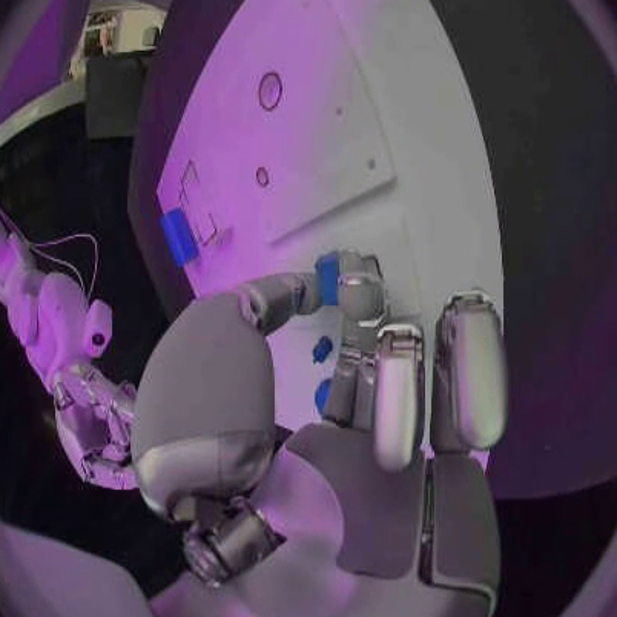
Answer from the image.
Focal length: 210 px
The surface at (188, 290) — depth? Tell me briefly. 14.1 inches.
The surface at (313, 264) — depth? Tell me briefly. 6.1 inches.
The surface at (272, 254) — depth? Tell me briefly. 7.0 inches.
The surface at (482, 160) — depth? Tell me briefly. 2.9 inches.
The surface at (330, 118) — depth? Tell me briefly. 4.0 inches.
The surface at (430, 323) — depth? Tell me briefly. 4.7 inches.
Could you estimate how far the surface at (407, 122) is from the camera? Answer in a sentence. I'd say 3.4 inches.
